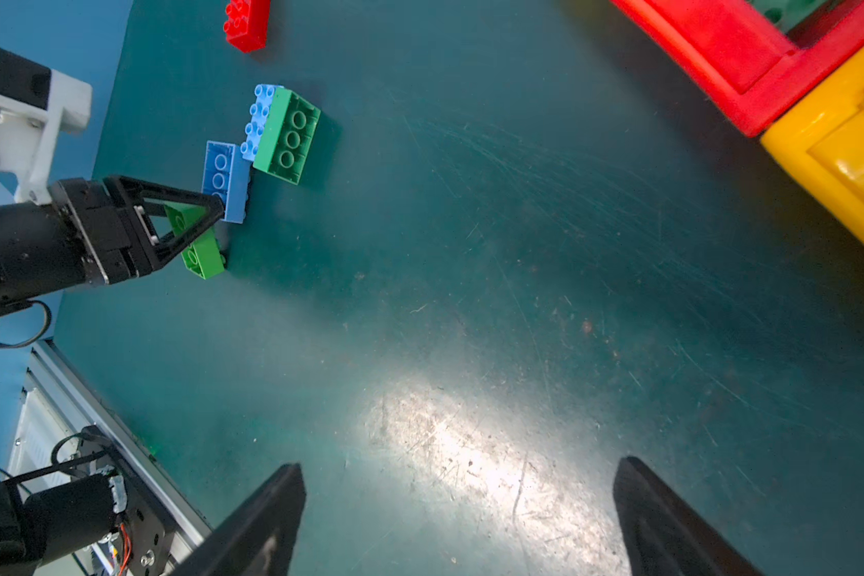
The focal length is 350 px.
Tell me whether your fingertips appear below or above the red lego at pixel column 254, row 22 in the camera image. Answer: below
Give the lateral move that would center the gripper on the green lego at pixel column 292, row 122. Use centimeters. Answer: left: 12.0 cm
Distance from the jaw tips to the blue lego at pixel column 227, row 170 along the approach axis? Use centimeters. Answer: ~26.9 cm
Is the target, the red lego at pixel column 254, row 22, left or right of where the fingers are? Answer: left
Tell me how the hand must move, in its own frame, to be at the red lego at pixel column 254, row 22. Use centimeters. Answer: left: 17.4 cm / up: 15.1 cm / forward: 33.5 cm
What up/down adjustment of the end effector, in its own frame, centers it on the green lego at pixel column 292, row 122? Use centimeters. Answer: up: 7.4 cm
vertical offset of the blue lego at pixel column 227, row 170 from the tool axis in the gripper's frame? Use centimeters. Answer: up: 3.6 cm
